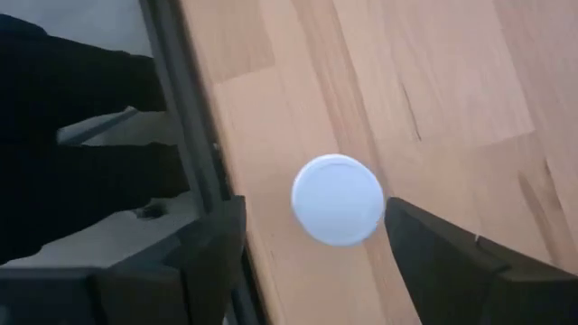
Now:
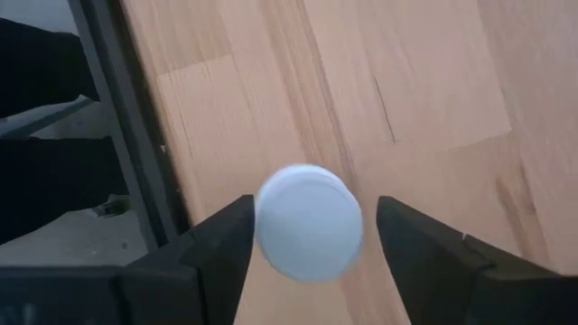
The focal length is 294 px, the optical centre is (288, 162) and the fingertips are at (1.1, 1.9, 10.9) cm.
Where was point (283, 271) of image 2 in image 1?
[315, 237]
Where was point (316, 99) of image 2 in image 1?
[349, 103]
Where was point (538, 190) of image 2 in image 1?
[562, 186]
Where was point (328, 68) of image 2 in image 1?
[359, 75]
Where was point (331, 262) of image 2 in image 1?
[356, 231]
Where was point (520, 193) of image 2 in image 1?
[544, 189]
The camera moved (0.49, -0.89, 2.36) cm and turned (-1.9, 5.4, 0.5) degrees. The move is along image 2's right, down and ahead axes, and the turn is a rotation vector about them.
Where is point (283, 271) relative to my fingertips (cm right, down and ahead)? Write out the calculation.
Match in image 1: (315, 237)
Lens distortion: small
With the camera's turn undone = (315, 237) rotated by (1.9, -5.4, -0.5) degrees = (288, 226)
Disparity in y = 226 - 271 = -45 px
Pixels from centre = 226 - 162 = 64 px
Depth = (focal length × move down - pixels from centre × move ahead) / disparity = (294 × (-0.89) - 64 × 2.36) / (-45) = (-261.66 - 151.04) / (-45) = -412.7 / (-45) = 9.2 cm
Right of the camera = (x - centre x) × depth / focal length = (283 - 288) × 9.2 / 294 = -0.2 cm
Down from the camera = (y - centre y) × depth / focal length = (271 - 162) × 9.2 / 294 = 3.4 cm
From the fingertips = (right, down, depth) - fingertips = (-0.2, 3.4, 9.2) - (1.1, 1.9, 10.9) = (-1.3, 1.5, -1.7) cm
Would closing now pinch that exact spot? yes
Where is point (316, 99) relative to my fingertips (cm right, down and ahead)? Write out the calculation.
Match in image 1: (349, 103)
Lens distortion: small
With the camera's turn undone = (349, 103) rotated by (1.9, -5.4, -0.5) degrees = (320, 93)
Disparity in y = 93 - 99 = -6 px, too small to triangulate
Estimated depth ≈ 16.4 cm
Right of the camera = (x - centre x) × depth / focal length = (316 - 288) × 16.4 / 294 = 1.6 cm
Down from the camera = (y - centre y) × depth / focal length = (99 - 162) × 16.4 / 294 = -3.5 cm
From the fingertips = (right, down, depth) - fingertips = (1.6, -3.5, 16.4) - (1.1, 1.9, 10.9) = (0.5, -5.4, 5.5) cm
Would closing now pinch that exact spot? no
